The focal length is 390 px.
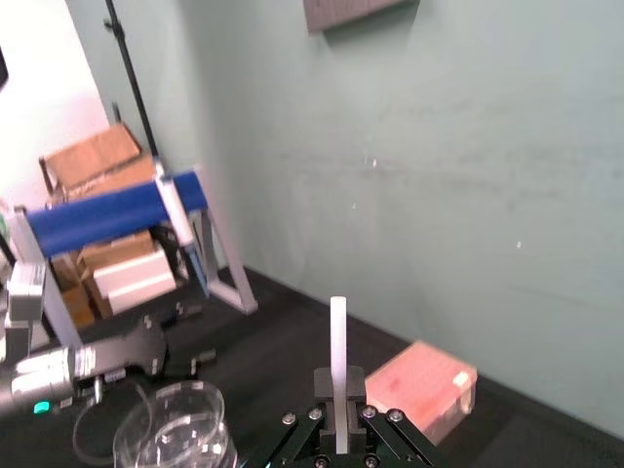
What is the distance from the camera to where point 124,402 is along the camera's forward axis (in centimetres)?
54.4

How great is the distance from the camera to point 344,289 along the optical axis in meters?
1.129

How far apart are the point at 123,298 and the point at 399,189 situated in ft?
4.612

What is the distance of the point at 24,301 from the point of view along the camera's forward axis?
12.95 inches

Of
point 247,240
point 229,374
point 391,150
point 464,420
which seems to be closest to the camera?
point 464,420

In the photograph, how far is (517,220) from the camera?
669 mm

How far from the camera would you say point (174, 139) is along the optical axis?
168.7 cm

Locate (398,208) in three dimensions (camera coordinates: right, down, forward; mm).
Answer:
(185, -72, 863)

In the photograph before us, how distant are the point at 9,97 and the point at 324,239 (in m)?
2.016

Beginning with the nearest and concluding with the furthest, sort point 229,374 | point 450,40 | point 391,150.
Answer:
point 229,374
point 450,40
point 391,150

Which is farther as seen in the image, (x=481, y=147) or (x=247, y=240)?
(x=247, y=240)

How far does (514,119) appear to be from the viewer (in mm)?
615

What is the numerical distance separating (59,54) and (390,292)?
2.323 meters

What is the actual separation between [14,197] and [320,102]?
80.23 inches

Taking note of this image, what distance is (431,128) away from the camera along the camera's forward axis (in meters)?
0.730

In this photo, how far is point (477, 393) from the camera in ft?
1.521

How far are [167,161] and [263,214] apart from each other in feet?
2.619

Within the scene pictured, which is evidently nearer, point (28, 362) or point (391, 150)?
point (28, 362)

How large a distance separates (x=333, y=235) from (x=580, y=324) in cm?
60.7

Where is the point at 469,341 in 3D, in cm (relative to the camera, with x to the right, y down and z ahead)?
(34.2, 22.6, 85.0)

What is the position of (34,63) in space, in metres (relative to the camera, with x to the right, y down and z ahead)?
(-1.528, -0.959, 2.068)

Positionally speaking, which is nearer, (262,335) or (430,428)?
(430,428)

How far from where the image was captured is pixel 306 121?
991 millimetres
